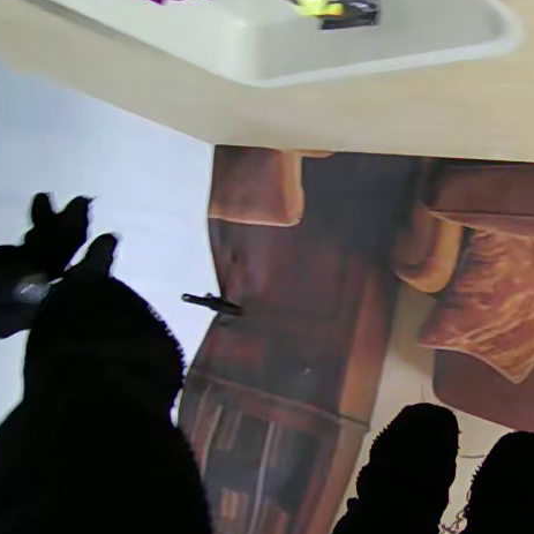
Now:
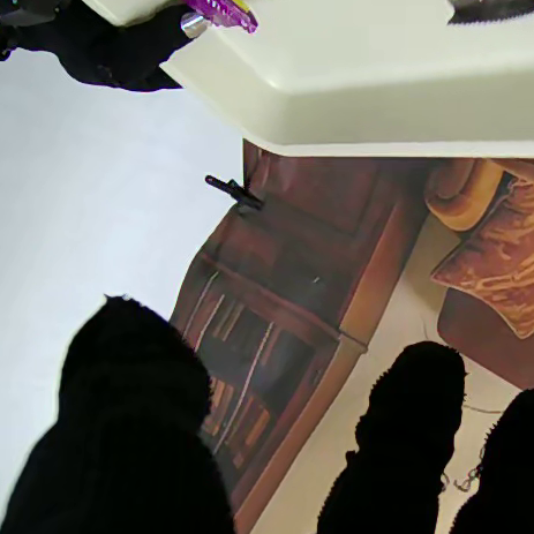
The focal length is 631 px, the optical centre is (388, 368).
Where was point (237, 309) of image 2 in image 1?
[236, 416]
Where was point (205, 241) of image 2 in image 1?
[195, 358]
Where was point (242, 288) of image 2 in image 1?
[238, 395]
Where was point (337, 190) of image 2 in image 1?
[308, 279]
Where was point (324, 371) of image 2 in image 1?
[331, 456]
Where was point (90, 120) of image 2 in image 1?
hidden
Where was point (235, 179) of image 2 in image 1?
[211, 291]
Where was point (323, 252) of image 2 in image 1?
[306, 340]
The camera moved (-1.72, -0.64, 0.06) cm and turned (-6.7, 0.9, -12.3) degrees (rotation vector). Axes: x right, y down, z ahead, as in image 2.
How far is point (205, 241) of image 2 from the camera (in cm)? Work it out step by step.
Match in image 1: (195, 358)
Lens distortion: small
Without the rotation = (195, 358) rotated by (6.7, -0.9, 12.3) degrees = (196, 241)
Disparity in x = 196 - 205 = -9 px, too small to triangulate
Estimated depth ≈ 100.3 cm
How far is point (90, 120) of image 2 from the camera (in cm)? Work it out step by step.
Match in image 1: hidden, so can't triangulate
Estimated depth ≈ 94.9 cm
